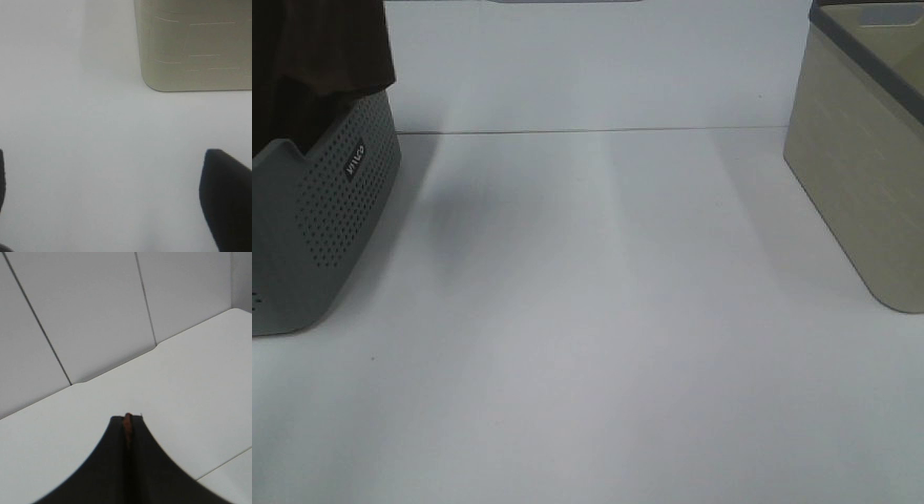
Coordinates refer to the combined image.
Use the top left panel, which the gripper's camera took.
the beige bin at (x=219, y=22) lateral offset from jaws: Right by 11.4 centimetres.
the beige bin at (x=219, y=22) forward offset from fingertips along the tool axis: 20.5 centimetres.
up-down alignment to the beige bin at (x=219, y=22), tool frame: Up by 2.2 centimetres.
